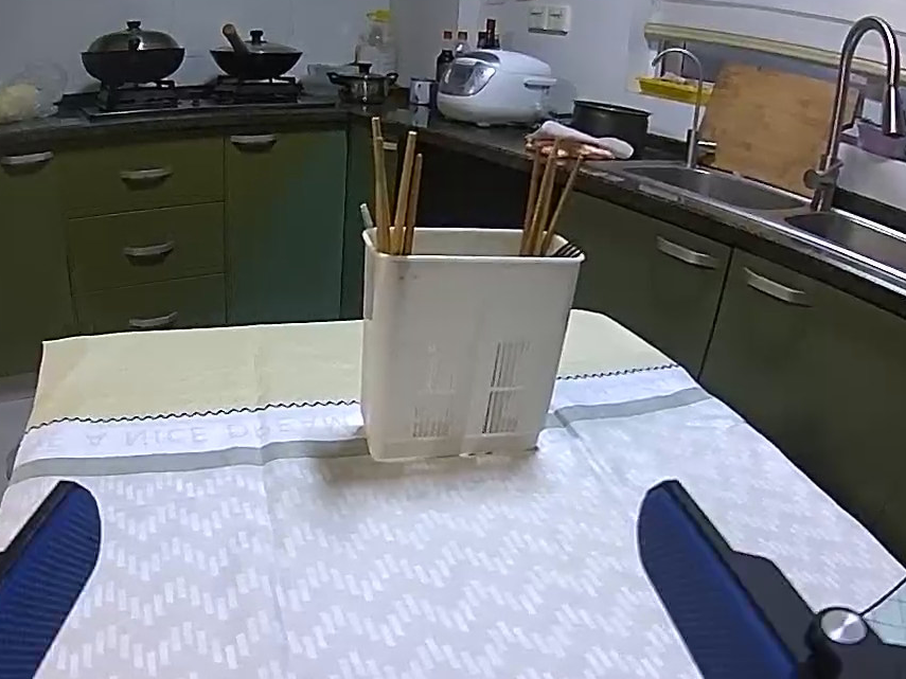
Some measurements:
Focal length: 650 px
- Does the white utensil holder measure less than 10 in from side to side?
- Yes
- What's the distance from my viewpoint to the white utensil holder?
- Roughly 17.0 in
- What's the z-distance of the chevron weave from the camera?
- Roughly 12.7 in
